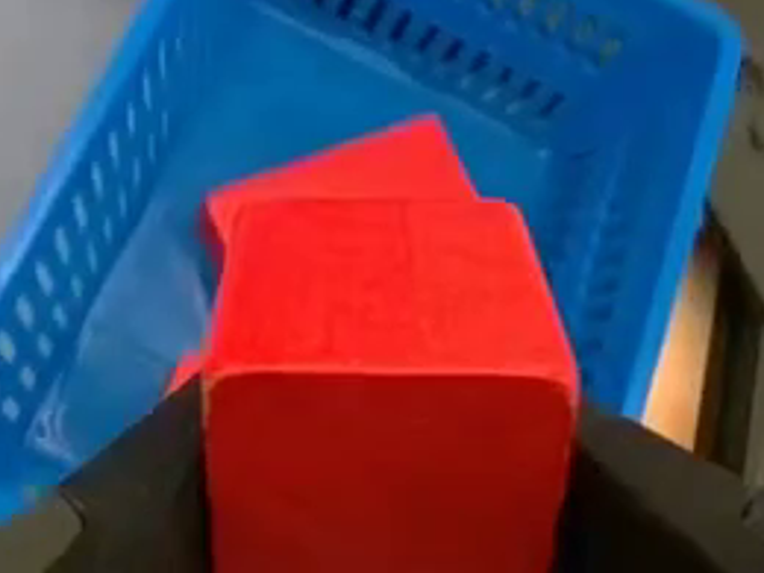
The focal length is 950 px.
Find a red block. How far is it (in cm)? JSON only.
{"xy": [380, 401], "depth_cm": 7.9}
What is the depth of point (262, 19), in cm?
24.2
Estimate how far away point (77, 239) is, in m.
0.178
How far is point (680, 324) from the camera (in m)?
0.249
